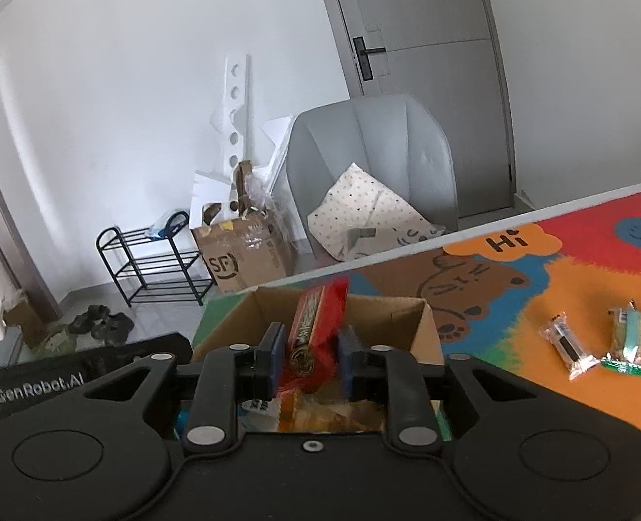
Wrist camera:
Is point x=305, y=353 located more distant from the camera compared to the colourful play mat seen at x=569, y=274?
No

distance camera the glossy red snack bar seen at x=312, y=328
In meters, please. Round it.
0.13

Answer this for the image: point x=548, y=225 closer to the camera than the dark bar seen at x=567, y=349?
No

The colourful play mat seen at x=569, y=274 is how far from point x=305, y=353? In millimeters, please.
400

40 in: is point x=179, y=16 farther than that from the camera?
Yes

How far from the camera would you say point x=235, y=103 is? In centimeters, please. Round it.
172

